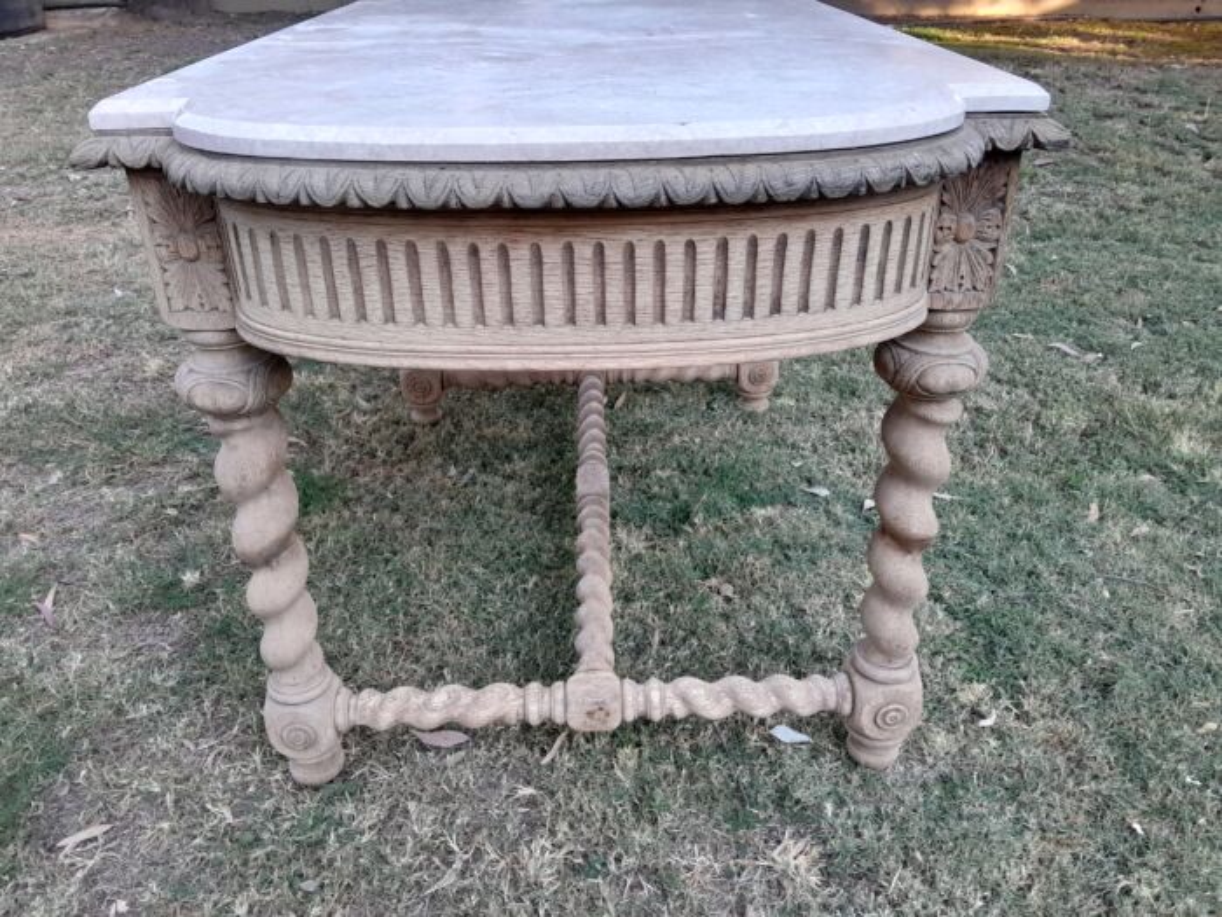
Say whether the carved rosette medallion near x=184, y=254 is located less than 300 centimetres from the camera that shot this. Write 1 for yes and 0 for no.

1

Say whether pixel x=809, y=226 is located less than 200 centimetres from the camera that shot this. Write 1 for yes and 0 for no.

1

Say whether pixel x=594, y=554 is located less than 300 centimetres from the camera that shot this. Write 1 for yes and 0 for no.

1

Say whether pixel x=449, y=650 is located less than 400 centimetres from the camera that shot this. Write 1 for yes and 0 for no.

1

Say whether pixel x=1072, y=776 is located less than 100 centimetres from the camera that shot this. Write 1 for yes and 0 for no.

0

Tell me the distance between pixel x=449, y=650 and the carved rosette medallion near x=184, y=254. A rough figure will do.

Roughly 70 centimetres.

